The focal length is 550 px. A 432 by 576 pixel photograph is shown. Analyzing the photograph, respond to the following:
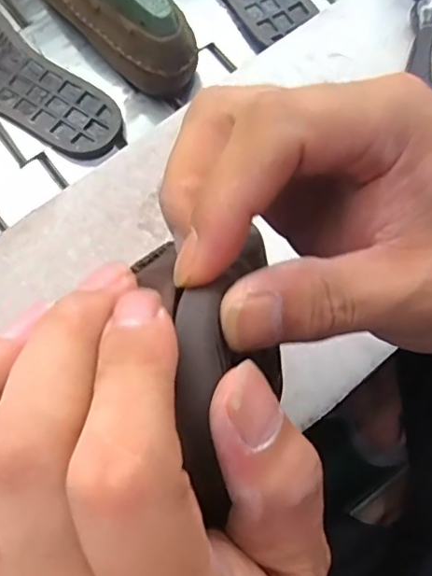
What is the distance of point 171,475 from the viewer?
10.3 centimetres

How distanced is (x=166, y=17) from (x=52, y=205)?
0.17m

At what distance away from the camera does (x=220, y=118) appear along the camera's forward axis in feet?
0.53

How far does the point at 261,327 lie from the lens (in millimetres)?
142

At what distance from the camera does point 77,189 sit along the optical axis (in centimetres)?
42.4

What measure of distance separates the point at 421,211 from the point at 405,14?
0.39m

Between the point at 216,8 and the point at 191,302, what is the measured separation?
50.1 centimetres

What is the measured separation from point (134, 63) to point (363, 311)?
1.315ft

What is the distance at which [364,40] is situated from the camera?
452 mm

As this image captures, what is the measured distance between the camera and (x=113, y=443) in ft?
0.34

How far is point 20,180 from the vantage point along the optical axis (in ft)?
1.62

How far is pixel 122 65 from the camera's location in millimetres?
494

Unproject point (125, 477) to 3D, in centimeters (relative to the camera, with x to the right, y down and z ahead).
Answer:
(-1.6, 3.4, 9.9)

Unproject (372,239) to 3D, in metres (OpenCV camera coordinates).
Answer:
(0.047, -0.014, 0.162)

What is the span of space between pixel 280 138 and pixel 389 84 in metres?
0.04

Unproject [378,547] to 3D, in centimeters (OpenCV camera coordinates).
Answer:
(15.0, 23.9, 49.9)

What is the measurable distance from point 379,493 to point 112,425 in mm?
574

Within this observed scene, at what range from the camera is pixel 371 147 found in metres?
0.15
